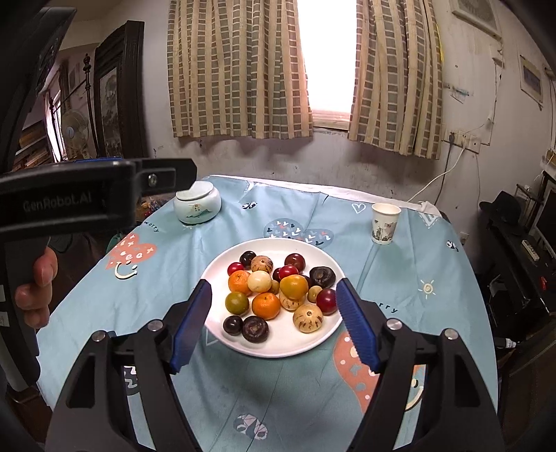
depth diff the spot at pixel x=325, y=143 - the spot at pixel x=186, y=374 (m):
0.805
the spot at pixel x=392, y=290 distance from the spot at pixel x=158, y=201 (m):
1.244
the spot at pixel x=316, y=98 camera distance (m):
0.935
the spot at pixel x=333, y=305 or the spot at pixel x=158, y=201 in front:
spot at pixel x=333, y=305
the spot at pixel x=392, y=290/the spot at pixel x=243, y=48 closer to camera:
spot at pixel x=392, y=290
real distance the spot at pixel x=325, y=143 to the spot at pixel x=243, y=48 (m):
0.667
